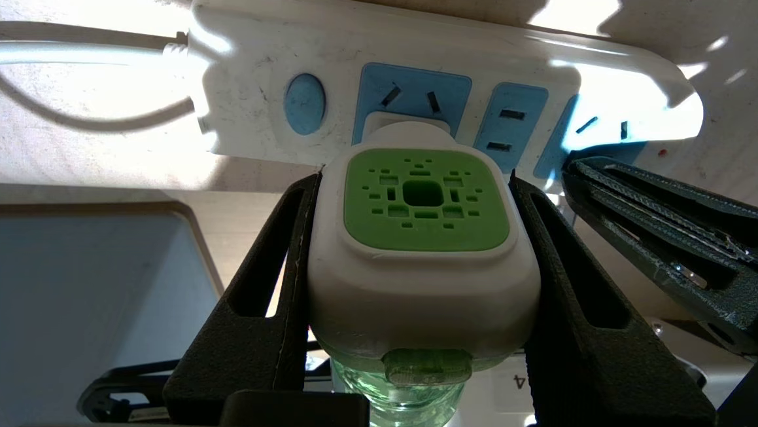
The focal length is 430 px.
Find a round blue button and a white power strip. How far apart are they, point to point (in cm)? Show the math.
Round blue button: pixel (306, 92), depth ≈ 14.0 cm
White power strip: pixel (526, 89), depth ≈ 14.2 cm
Offset in the image plane ≈ 7.3 cm
Depth offset = 14.2 - 14.0 = 0.2 cm
Distance = sqrt(offset in the image plane^2 + depth offset^2) = sqrt(7.3^2 + 0.2^2) = 7.3 cm
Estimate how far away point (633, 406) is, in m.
0.062
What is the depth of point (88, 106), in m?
0.166
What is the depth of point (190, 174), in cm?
19.1
